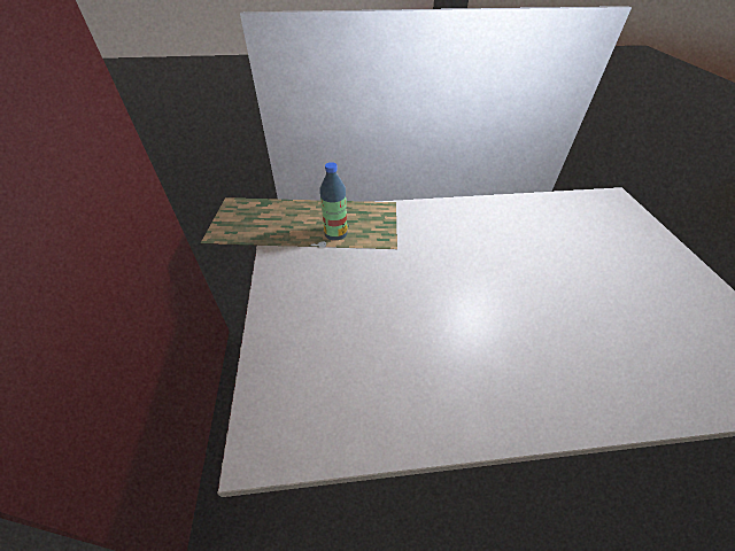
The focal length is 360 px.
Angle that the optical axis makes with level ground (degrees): 46
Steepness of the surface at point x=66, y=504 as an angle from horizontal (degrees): 90
